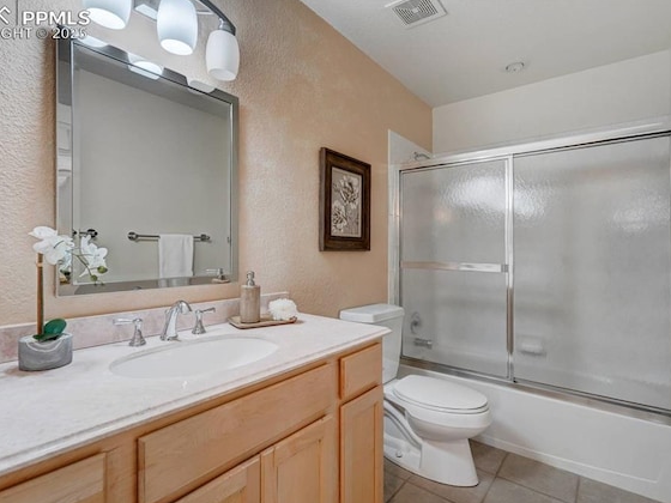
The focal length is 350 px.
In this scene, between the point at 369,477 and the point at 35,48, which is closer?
the point at 35,48

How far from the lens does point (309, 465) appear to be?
100 cm

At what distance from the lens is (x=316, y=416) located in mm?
1043

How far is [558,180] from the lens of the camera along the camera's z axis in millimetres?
2179

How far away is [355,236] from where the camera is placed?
2.14 metres

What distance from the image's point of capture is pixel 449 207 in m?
2.50

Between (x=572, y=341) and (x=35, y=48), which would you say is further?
(x=572, y=341)

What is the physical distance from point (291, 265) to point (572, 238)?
1702 mm

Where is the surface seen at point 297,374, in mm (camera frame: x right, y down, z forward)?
(-107, 344, 971)

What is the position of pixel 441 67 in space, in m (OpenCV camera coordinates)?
(0.73, -1.27, 2.45)

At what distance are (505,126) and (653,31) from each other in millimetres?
922

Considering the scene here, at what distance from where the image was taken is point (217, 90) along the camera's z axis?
4.47 feet

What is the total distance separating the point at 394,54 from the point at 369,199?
37.4 inches

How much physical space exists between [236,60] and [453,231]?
1.79 m

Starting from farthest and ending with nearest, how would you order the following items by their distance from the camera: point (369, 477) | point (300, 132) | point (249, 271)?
point (300, 132) > point (249, 271) > point (369, 477)

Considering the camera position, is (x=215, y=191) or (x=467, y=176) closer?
(x=215, y=191)

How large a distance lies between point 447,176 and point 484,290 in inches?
32.6

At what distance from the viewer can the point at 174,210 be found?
4.14ft

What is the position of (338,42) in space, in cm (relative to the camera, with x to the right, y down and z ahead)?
(1, -122, 205)

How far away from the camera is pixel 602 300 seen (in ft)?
6.79

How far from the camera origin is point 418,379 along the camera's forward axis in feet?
6.65

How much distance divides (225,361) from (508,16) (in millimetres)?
2227

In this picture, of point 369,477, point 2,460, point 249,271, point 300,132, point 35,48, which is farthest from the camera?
point 300,132
